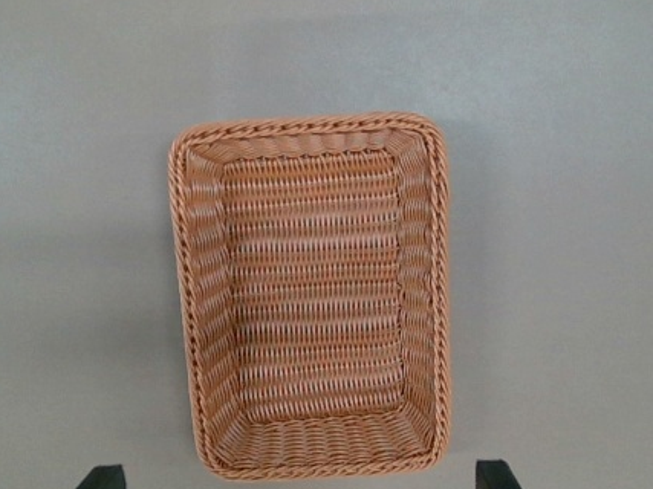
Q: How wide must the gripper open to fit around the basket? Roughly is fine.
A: 24 centimetres
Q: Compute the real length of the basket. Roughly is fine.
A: 34 centimetres
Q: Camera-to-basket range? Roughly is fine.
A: 58 centimetres
